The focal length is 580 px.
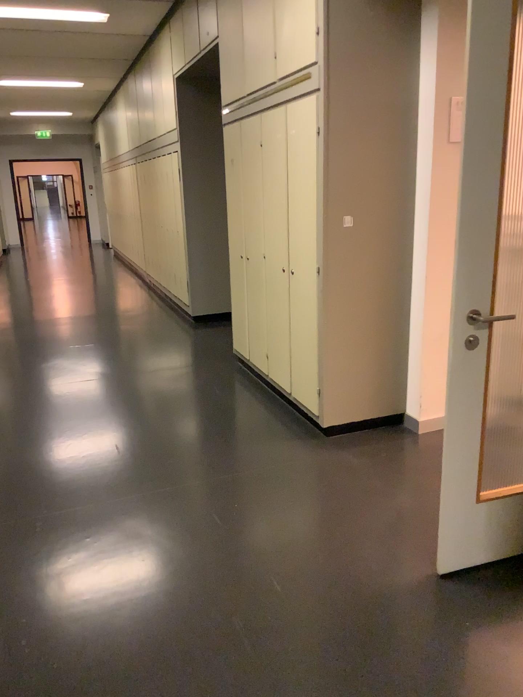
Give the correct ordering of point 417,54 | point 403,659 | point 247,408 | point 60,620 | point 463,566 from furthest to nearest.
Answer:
point 247,408 → point 417,54 → point 463,566 → point 60,620 → point 403,659

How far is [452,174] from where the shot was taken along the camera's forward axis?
297cm

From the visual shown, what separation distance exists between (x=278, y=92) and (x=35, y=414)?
98.1 inches

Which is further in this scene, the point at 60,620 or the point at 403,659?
the point at 60,620

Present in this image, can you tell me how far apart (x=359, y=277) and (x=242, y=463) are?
1.17 m

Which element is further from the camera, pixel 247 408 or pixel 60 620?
pixel 247 408

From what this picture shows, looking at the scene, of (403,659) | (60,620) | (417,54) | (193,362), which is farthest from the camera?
(193,362)

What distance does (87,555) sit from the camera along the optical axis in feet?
7.52

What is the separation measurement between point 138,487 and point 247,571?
33.4 inches

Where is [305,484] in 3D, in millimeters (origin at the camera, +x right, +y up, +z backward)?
(216, -695, -2793)

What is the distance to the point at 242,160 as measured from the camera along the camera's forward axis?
13.1 feet

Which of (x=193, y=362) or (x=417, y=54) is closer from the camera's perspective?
(x=417, y=54)

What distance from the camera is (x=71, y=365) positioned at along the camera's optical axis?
15.5ft

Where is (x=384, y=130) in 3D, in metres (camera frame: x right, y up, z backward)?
(0.64, 1.08, -2.97)

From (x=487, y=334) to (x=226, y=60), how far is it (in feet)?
10.4

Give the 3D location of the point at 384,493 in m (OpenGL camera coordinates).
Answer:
(0.58, -0.71, -2.69)

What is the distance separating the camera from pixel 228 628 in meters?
1.90

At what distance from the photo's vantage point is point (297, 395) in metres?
3.54

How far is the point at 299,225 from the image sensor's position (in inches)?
126

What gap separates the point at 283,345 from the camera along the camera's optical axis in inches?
144

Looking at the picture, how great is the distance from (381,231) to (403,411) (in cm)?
108

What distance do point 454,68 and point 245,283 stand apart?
199 centimetres

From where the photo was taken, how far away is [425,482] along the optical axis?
278 cm
